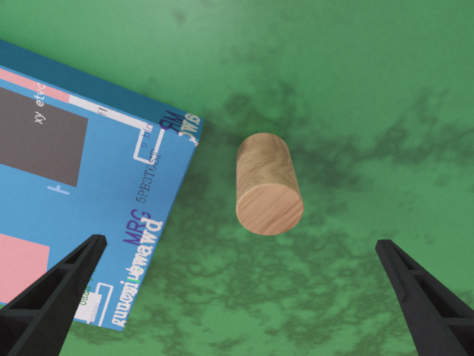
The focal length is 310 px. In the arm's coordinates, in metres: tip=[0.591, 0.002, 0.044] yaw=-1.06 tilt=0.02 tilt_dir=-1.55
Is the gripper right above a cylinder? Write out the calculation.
Cylinder: pixel (266, 186)
Going straight down, the gripper lands at: (240, 219)
Error right in the image ~ 0.009 m
Error up in the image ~ 0.014 m
Image right, in the arm's axes = (cos(yaw), sin(yaw)) = (cos(-1.06), sin(-1.06)) = (0.489, -0.872)
Image up, in the arm's axes = (-sin(yaw), cos(yaw)) = (0.872, 0.489)
Move = error right * image right + error up * image up = 0.009 * (0.489, -0.872) + 0.014 * (0.872, 0.489) = (0.017, -0.001) m
Goal = tip + move = (0.591, 0.002) + (0.017, -0.001) = (0.608, 0.001) m
Length of the move = sqrt(0.017**2 + (-0.001)**2) = 0.017 m
Lined up (within 0.02 m)? 0.017 < 0.02, so yes
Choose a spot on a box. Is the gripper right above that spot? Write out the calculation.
Box: pixel (84, 178)
Going straight down, the gripper lands at: (240, 219)
Error right in the image ~ -0.066 m
Error up in the image ~ 0.005 m
Image right, in the arm's axes = (cos(yaw), sin(yaw)) = (cos(-1.06), sin(-1.06)) = (0.489, -0.872)
Image up, in the arm's axes = (-sin(yaw), cos(yaw)) = (0.872, 0.489)
Move = error right * image right + error up * image up = -0.066 * (0.489, -0.872) + 0.005 * (0.872, 0.489) = (-0.028, 0.060) m
Goal = tip + move = (0.591, 0.002) + (-0.028, 0.060) = (0.563, 0.062) m
Length of the move = sqrt((-0.028)**2 + 0.060**2) = 0.066 m
Lined up (within 0.02 m)? 0.066 >= 0.02, so no
